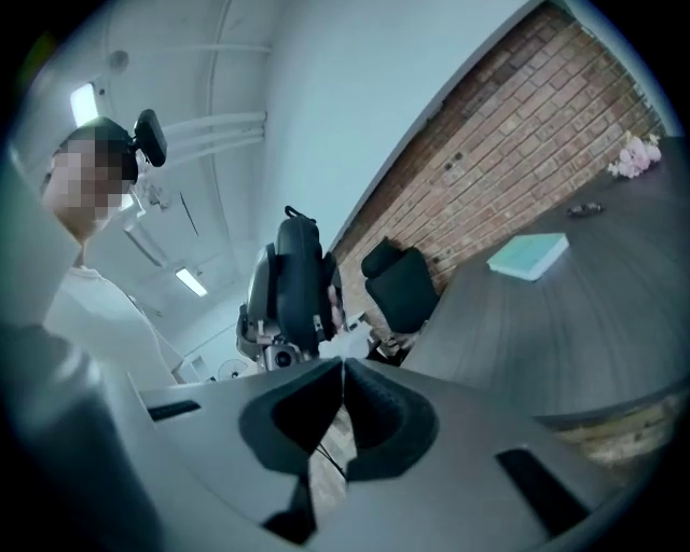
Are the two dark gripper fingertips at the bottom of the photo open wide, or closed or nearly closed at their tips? Closed or nearly closed
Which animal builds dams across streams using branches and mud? The beaver builds dams across streams using branches and mud.
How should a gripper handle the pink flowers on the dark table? Hold them gently and avoid squeezing the petals, as they could be crushed or bent.
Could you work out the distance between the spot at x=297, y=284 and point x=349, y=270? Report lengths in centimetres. 139.7 cm
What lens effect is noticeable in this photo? The photo has a strong wide-angle, fisheye look, with curved distortion and dark corners.
